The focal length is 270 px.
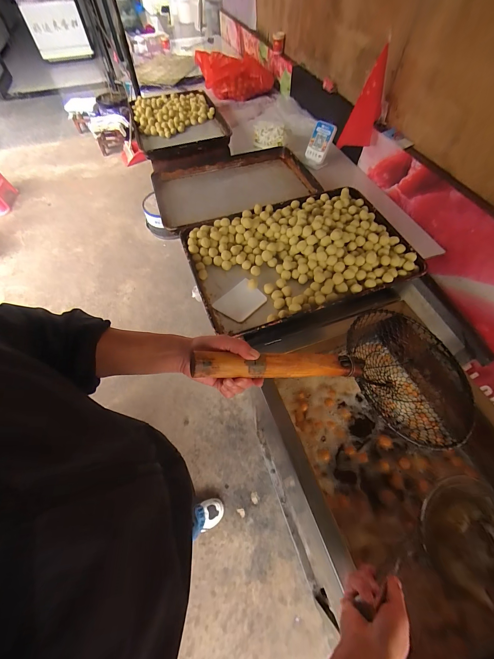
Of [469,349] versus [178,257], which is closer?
[469,349]

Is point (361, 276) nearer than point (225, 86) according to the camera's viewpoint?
Yes

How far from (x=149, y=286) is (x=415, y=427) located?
1842 mm

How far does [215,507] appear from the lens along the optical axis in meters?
1.156

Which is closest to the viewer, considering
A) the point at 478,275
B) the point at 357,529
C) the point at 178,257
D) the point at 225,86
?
the point at 357,529

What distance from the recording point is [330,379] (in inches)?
29.43

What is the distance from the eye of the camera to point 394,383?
25.09 inches

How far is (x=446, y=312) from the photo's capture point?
841 millimetres

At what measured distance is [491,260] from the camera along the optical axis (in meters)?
0.780

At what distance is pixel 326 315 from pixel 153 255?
1759 millimetres

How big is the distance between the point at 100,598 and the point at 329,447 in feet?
1.945

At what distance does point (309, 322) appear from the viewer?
733mm

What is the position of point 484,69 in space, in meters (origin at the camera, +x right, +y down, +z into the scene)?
(0.627, -0.688, 0.722)

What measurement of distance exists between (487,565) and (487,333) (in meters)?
0.616

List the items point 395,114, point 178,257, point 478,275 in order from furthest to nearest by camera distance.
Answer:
point 178,257
point 395,114
point 478,275

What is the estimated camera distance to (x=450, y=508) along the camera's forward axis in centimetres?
57.3

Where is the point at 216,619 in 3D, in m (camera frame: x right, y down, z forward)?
(-0.113, 1.054, 0.993)

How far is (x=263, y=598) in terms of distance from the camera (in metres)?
1.017

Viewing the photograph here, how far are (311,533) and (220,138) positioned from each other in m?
1.676

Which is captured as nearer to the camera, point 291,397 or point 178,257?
point 291,397

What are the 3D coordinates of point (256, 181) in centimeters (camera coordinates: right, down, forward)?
(4.3, -63.7, 117.5)

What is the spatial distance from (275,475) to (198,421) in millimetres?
465

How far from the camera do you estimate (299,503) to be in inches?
43.69
